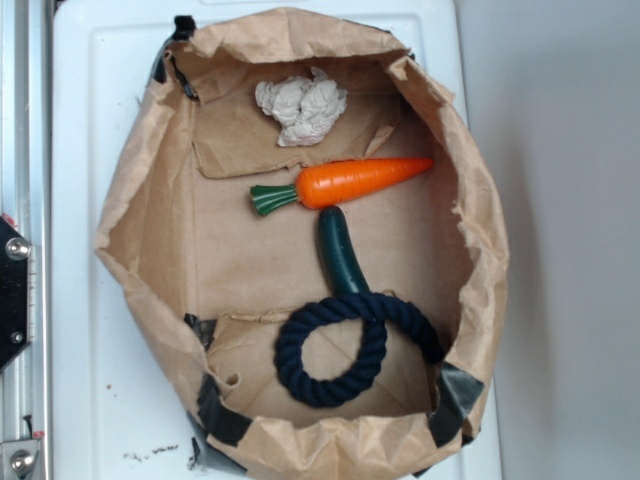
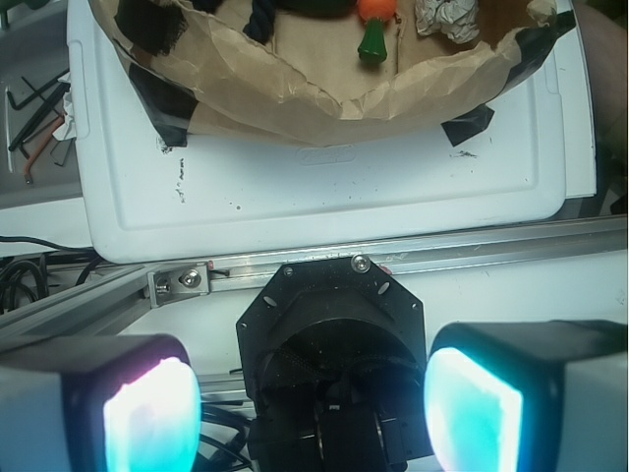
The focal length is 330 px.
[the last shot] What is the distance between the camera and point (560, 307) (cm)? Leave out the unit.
26.0
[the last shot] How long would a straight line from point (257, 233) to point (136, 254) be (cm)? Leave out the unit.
9.9
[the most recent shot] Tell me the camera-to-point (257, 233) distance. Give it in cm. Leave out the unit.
25.9
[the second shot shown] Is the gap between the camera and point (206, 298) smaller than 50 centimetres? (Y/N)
Y
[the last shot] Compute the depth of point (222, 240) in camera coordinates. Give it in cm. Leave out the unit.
25.9
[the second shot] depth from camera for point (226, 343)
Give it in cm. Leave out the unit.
25.9
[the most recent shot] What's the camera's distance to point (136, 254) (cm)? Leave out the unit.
25.8
